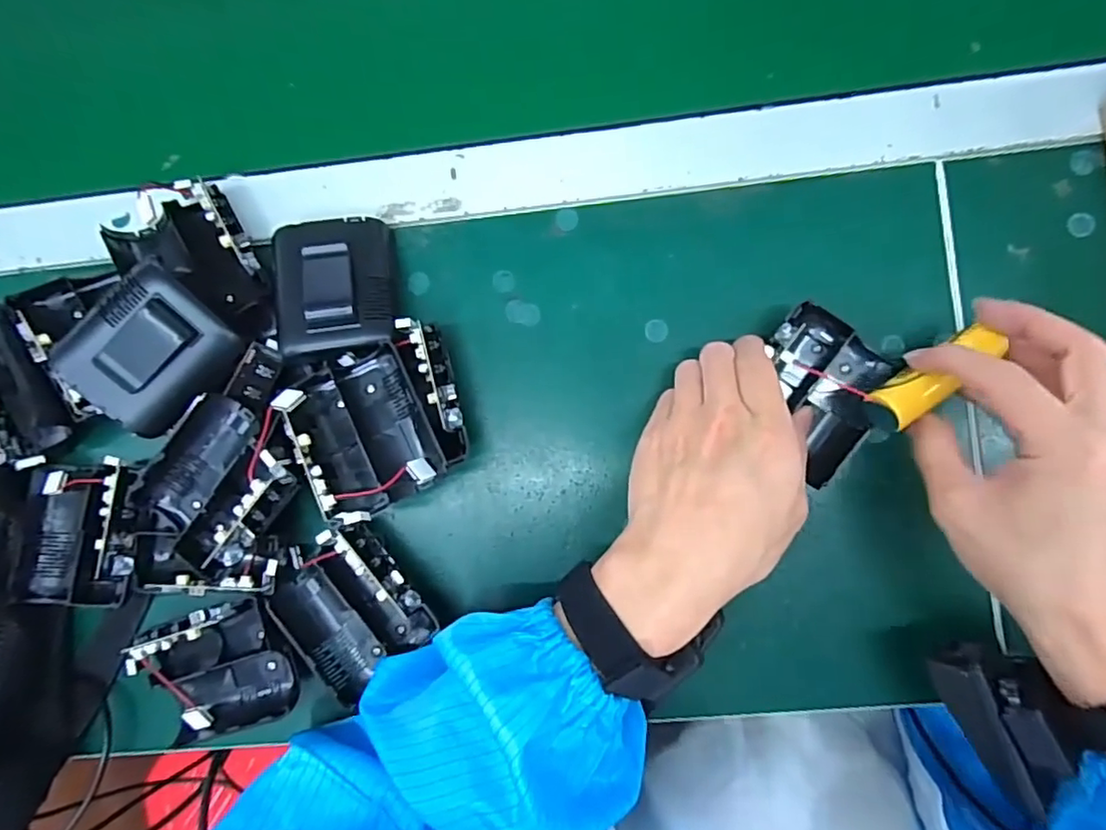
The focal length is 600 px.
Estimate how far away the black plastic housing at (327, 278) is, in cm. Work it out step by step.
Edge pixels: (333, 219), (333, 350)
True span: about 7.3 cm
Span in pixels = 350 - 219 = 131 px
Distance = focal length * true span / span in pixels = 600 * 7.3 / 131 = 33.4 cm
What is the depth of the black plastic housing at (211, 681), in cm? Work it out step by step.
Edge pixels: (126, 676), (270, 633)
True span: about 8.3 cm
Span in pixels = sqrt((270 - 126)^2 + (676 - 633)^2) = 150 px
Distance = focal length * true span / span in pixels = 600 * 8.3 / 150 = 33.2 cm
